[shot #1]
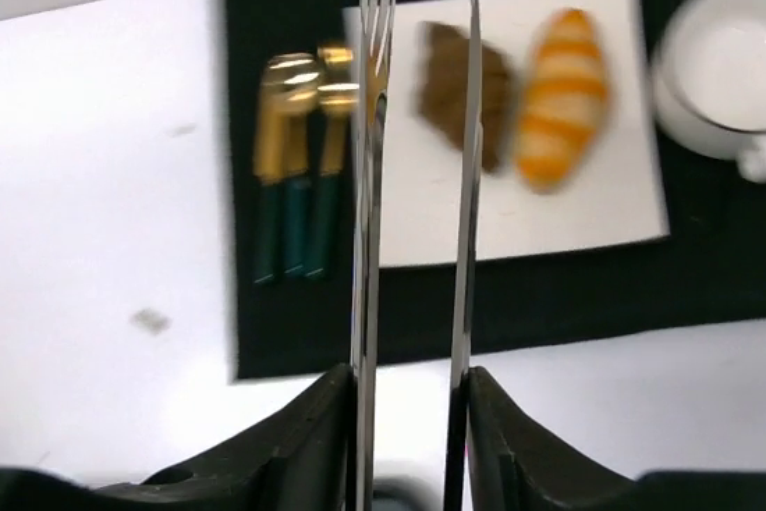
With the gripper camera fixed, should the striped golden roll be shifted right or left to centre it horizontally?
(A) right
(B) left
B
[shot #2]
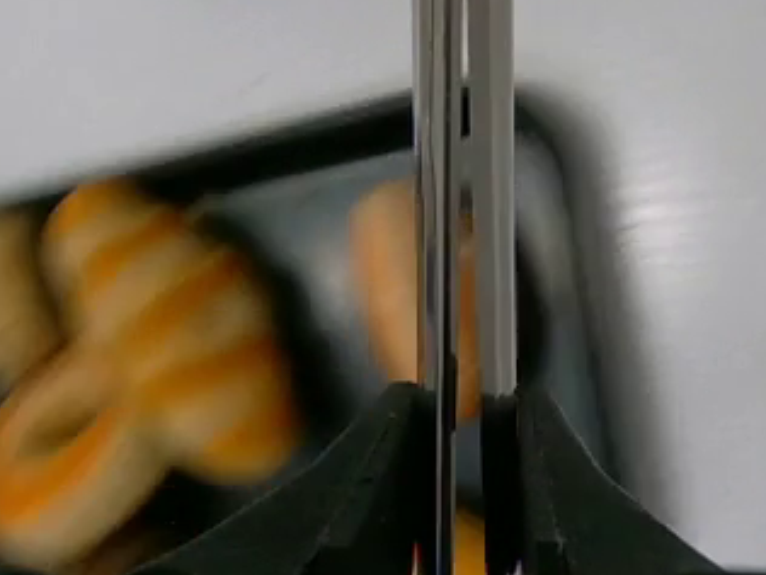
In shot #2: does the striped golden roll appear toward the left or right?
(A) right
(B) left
B
